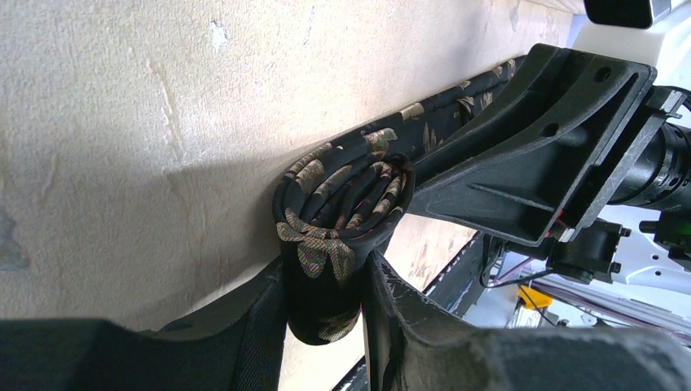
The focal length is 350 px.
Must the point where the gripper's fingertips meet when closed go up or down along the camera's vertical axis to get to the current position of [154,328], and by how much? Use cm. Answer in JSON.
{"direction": "down", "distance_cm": 2.1}

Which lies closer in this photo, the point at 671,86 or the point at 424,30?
the point at 671,86

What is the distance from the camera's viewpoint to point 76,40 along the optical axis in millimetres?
86

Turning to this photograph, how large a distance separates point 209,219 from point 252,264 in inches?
1.28

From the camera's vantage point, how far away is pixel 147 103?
0.338 ft

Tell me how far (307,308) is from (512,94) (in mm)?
167

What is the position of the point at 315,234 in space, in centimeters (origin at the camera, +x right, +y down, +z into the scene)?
(-1.2, 1.2, 12.2)

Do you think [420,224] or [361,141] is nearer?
[361,141]

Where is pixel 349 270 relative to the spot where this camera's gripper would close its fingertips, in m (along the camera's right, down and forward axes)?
(0.007, 0.000, -0.024)

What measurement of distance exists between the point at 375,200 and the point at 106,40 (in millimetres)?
105

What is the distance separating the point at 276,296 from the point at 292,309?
2.6 centimetres

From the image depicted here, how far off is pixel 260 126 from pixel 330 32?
0.180ft

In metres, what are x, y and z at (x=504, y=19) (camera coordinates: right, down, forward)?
(0.147, -0.171, 0.331)

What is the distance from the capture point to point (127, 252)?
4.31 inches

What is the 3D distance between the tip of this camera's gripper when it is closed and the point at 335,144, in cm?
5.6

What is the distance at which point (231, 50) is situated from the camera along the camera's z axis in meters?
0.12

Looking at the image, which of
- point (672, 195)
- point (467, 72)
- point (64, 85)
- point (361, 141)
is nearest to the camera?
point (64, 85)

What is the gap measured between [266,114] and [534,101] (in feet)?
0.50

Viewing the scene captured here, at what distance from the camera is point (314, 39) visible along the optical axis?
0.15 m

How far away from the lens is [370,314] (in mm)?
129

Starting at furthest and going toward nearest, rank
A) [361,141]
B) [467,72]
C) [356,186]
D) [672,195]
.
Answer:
[467,72] → [672,195] → [361,141] → [356,186]

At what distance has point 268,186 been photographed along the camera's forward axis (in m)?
0.15

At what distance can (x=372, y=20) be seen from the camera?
176 mm

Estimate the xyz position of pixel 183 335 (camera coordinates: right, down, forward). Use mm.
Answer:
(-30, 25, 63)

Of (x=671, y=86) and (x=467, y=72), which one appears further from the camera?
(x=467, y=72)

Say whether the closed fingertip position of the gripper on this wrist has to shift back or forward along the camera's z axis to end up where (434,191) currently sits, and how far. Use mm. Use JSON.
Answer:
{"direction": "forward", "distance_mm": 38}

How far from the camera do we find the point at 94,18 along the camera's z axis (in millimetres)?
88
